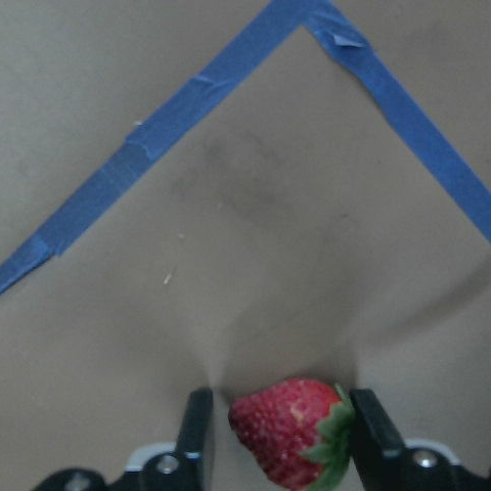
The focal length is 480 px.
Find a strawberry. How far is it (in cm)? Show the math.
Location: (295, 423)
Edges: (236, 434), (349, 434)
Apparent size = 349 − 236 = 113 px
Real size ≈ 3.3 cm
Distance = focal length × real size / apparent size = 480 × 3.3 / 113 = 14.0 cm
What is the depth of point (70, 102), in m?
0.131
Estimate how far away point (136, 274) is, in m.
0.141
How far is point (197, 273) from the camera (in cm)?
14.2
